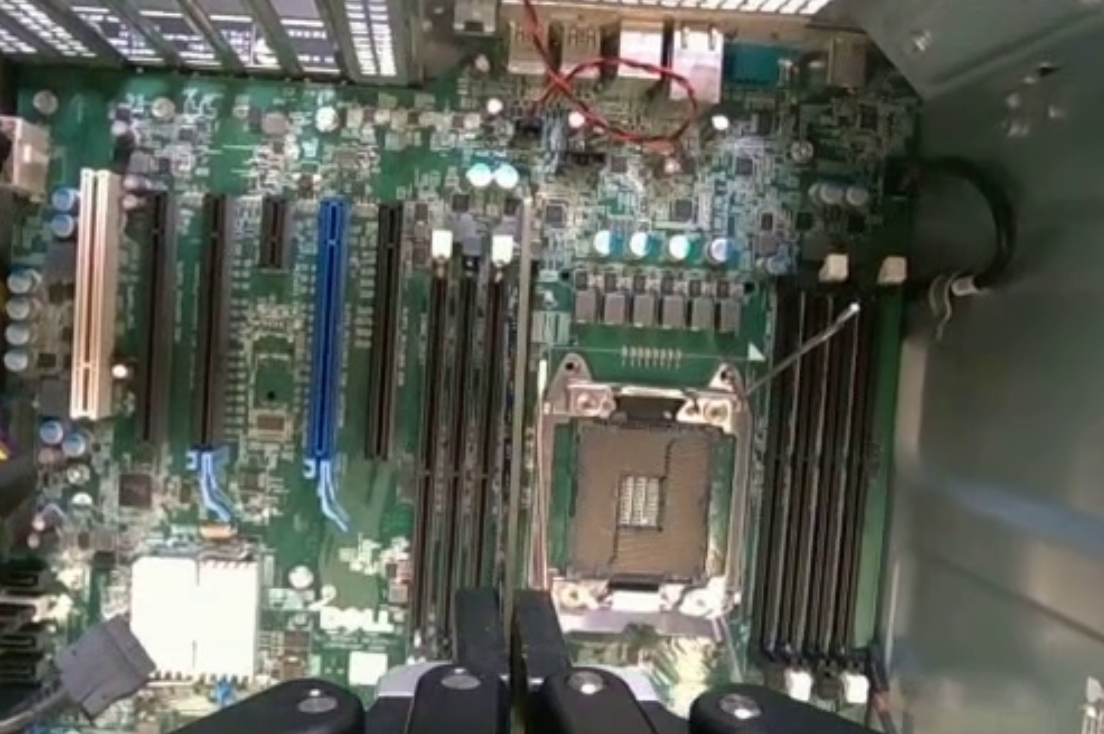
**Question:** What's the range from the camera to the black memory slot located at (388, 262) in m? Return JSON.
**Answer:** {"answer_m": 0.308}

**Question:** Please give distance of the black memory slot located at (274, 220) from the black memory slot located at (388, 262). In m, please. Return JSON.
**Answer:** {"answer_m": 0.042}

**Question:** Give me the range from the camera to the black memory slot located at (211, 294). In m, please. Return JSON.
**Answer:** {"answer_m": 0.306}

